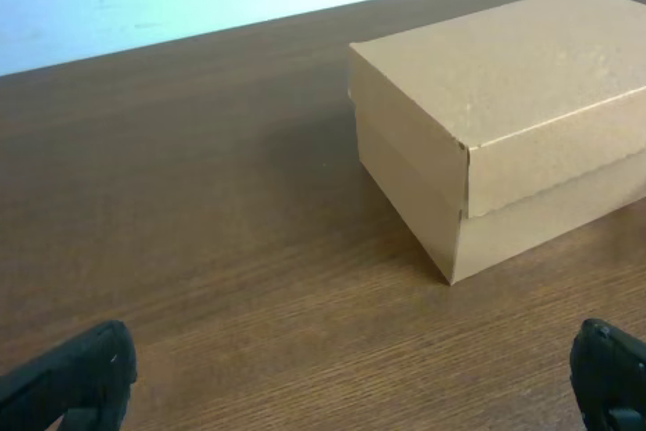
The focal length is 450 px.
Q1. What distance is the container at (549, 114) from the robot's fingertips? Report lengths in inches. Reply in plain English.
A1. It measures 6.5 inches.

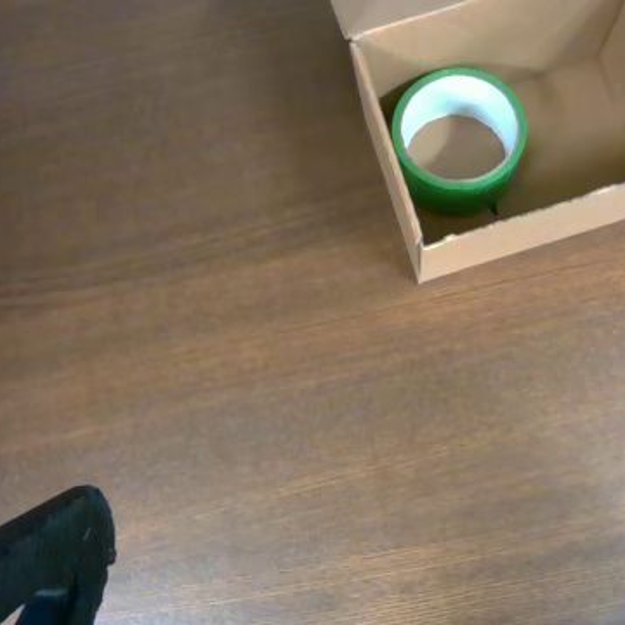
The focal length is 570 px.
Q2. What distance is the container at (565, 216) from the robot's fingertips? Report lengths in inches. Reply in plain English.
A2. It measures 11.4 inches.

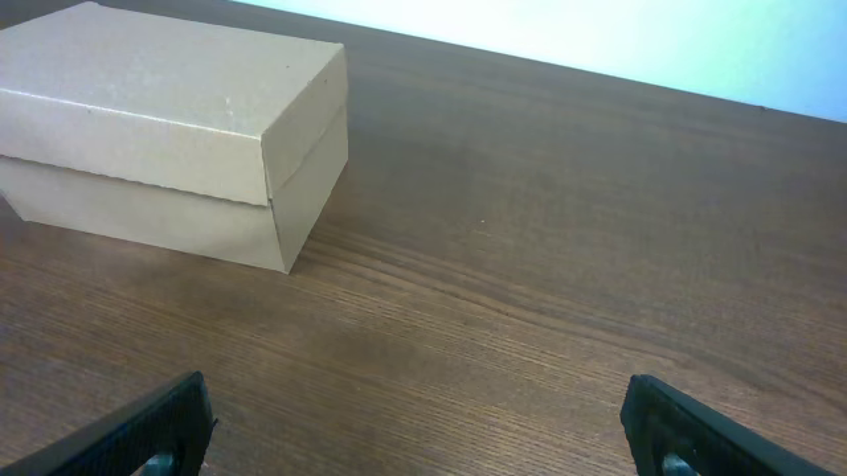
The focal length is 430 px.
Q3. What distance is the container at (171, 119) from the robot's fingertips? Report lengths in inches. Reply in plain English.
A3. It measures 7.7 inches.

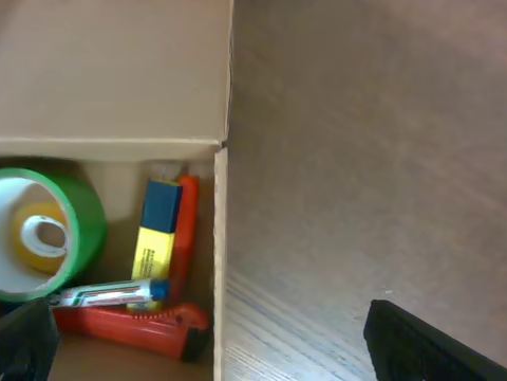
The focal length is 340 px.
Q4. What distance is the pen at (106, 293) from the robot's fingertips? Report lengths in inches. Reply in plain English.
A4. It measures 6.1 inches.

